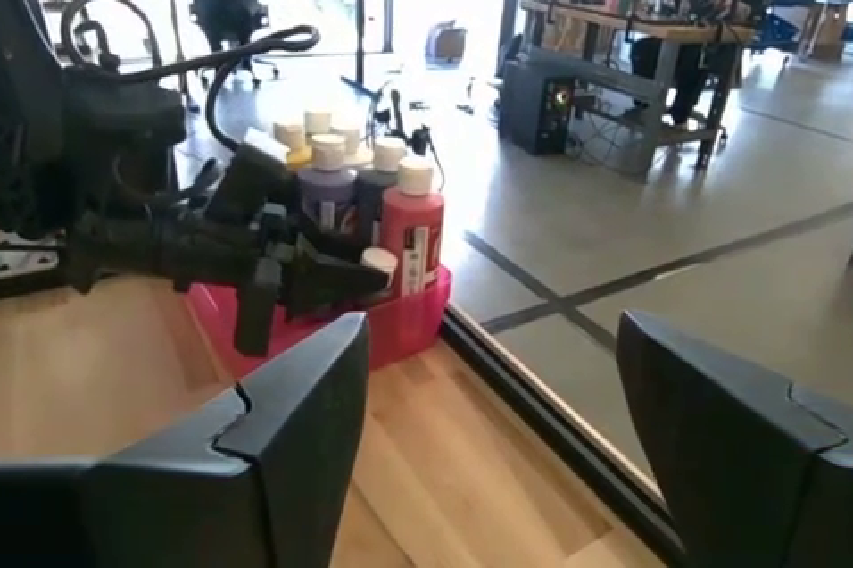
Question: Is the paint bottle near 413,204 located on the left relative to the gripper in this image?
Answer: Yes.

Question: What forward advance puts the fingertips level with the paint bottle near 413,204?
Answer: 0.333 m more.

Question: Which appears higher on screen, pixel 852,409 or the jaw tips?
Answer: In the image, the jaw tips appear higher than pixel 852,409.

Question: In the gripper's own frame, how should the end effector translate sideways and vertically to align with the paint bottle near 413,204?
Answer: It's 0.041 m to the left and 0.075 m down.

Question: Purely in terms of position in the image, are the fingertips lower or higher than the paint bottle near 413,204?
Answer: The fingertips are lower in the image.

